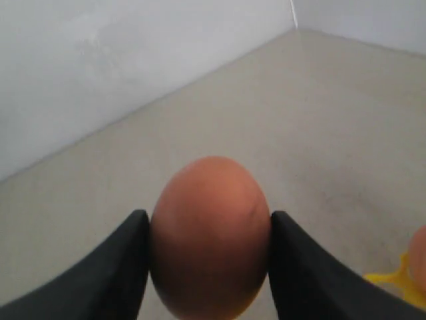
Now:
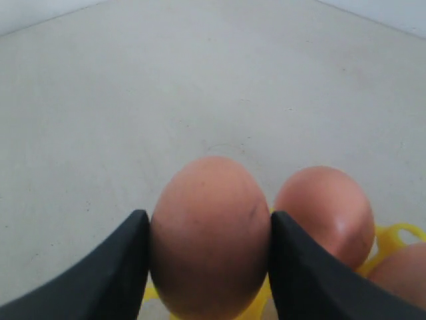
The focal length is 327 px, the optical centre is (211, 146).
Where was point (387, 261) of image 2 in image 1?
out of view
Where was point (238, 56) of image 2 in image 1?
[337, 109]
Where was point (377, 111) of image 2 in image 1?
out of view
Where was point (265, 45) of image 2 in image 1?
[362, 96]
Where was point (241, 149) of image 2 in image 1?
[357, 198]
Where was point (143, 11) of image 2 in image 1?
[241, 75]
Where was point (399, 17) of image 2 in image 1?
out of view
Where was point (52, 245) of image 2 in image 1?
hidden
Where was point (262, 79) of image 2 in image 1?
[365, 130]
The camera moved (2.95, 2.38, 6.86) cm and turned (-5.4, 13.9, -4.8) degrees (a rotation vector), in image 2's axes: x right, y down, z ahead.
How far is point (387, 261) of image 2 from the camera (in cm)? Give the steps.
Same point in image 1: out of view, so can't triangulate
Depth ≈ 13.0 cm
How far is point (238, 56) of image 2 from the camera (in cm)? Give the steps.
Same point in image 1: (337, 109)
Lens distortion: small
Without the rotation = (337, 109) rotated by (5.4, -13.9, 4.8) degrees = (257, 88)
Disparity in y = 88 - 56 = 32 px
Pixels from centre = 88 - 146 = -58 px
Depth = (focal length · move down - pixels from centre · move ahead) / disparity = (327 · 2.38 - (-58) · 6.86) / 32 = (778.26 - (-397.88)) / 32 = 1176.14 / 32 = 36.8 cm
